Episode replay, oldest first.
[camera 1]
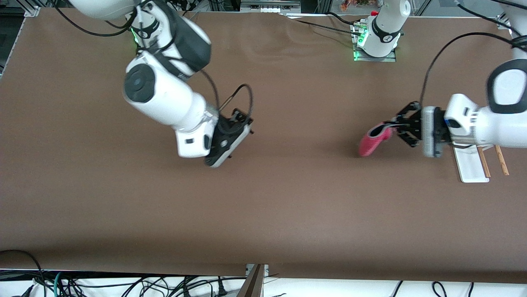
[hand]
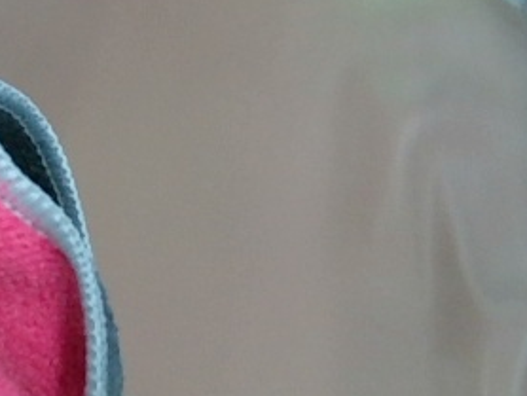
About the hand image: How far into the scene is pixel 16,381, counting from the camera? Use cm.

16.8 cm

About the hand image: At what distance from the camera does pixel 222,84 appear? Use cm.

67.2 cm

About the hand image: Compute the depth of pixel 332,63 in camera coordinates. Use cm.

78.8 cm

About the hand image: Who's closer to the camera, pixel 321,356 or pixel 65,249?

pixel 65,249

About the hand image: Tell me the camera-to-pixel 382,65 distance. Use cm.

84.3 cm

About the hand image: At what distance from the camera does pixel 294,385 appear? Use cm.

61.3 cm

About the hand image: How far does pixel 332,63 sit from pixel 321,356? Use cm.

31.3 cm

